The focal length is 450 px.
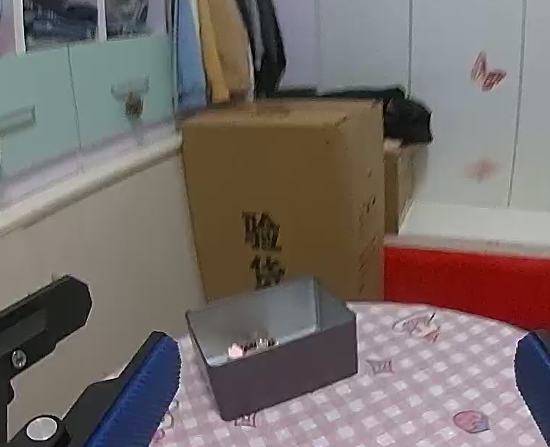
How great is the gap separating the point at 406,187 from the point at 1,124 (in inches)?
48.71

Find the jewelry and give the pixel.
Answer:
(254, 346)

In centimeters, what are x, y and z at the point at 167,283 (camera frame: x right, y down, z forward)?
(-28.6, 15.8, 116.8)

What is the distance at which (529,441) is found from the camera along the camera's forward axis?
303 mm

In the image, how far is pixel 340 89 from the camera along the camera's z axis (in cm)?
157.2

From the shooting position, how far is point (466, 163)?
5.018ft

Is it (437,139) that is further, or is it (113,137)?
(437,139)

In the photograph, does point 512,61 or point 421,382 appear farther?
point 512,61

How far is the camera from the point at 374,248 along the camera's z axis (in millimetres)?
1227

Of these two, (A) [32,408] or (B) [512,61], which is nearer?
(A) [32,408]

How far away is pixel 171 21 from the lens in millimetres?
1179

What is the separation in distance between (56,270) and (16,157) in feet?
0.804

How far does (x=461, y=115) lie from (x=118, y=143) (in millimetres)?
1134

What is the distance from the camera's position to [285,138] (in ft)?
3.243

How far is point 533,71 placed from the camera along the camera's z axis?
1298 millimetres

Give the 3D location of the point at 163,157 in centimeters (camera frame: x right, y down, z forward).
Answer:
(-28.4, -16.4, 111.7)

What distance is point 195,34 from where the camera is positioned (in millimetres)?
1173

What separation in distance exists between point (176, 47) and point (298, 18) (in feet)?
1.788
